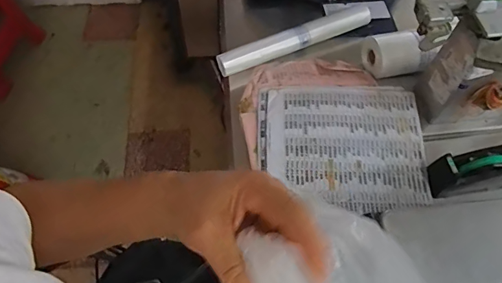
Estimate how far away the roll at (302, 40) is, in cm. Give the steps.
Endpoints: (218, 68), (370, 12)
Real size ≈ 35.2 cm
Apparent size = √((370 − 218)² + (68 − 12)²) = 162 px
Focal length ≈ 400 px
Distance = focal length × real size ÷ apparent size = 400 × 35.2 ÷ 162 = 86.9 cm
